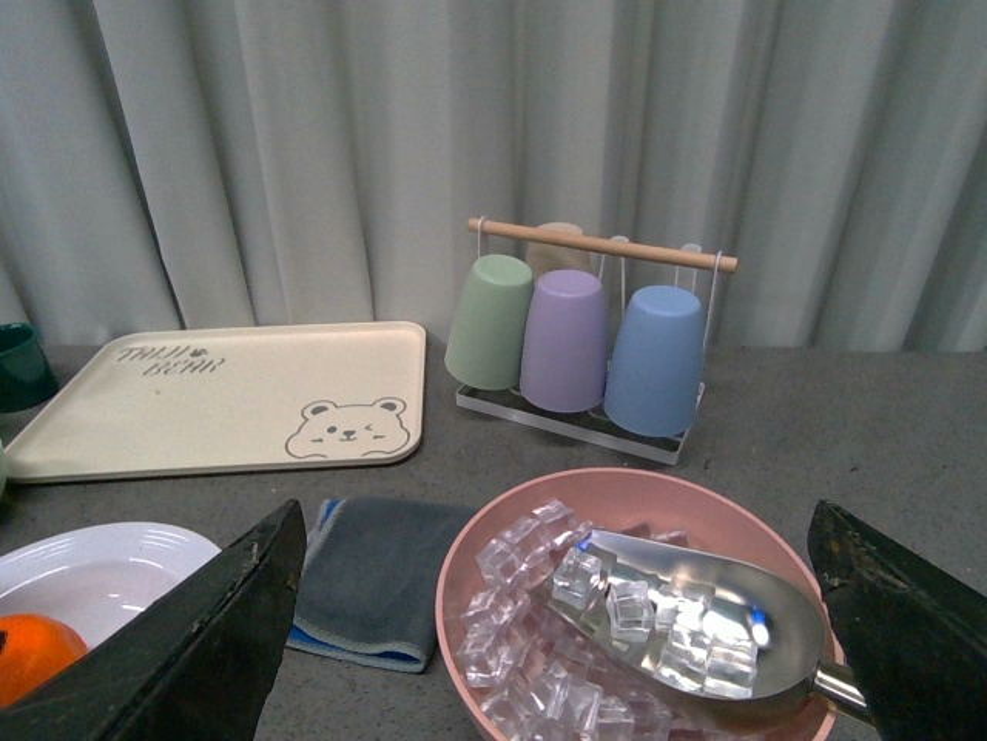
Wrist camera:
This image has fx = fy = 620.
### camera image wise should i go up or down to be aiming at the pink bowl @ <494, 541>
Down, in its own frame.

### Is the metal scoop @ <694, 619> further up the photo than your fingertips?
No.

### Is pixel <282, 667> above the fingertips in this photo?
No.

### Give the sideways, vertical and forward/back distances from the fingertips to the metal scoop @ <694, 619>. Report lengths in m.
I'd say 0.094 metres to the right, 0.194 metres down and 0.134 metres forward.

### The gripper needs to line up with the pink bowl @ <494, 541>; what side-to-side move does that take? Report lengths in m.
About 0.009 metres to the left, I think.

